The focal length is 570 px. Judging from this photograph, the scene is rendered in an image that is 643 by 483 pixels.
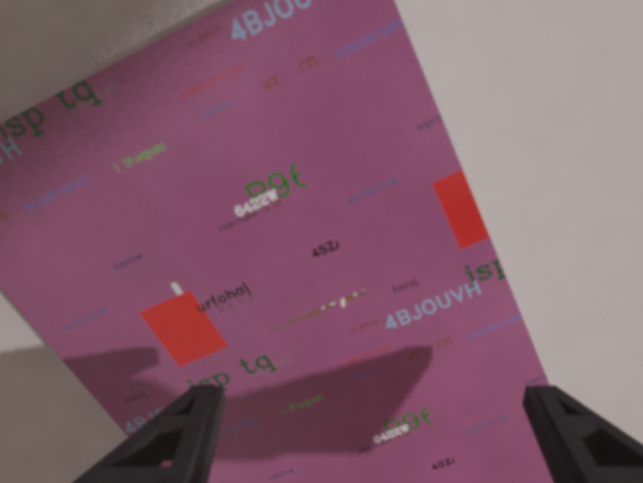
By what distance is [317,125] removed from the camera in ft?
0.44

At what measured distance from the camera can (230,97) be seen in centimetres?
13.0

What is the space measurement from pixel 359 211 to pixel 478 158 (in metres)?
0.04

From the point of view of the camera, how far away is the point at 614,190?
0.15m

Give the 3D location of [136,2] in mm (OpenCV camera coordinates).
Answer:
(-43, -56, 133)

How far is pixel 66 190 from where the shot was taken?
14.0 cm

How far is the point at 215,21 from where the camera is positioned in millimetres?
123

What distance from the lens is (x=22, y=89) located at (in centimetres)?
14.2

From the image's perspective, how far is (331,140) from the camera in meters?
0.14

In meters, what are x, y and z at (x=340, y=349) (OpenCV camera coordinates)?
(0.005, 0.030, 0.162)

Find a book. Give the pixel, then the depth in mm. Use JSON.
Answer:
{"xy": [272, 268], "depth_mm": 150}

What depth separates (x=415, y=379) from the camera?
0.548 ft
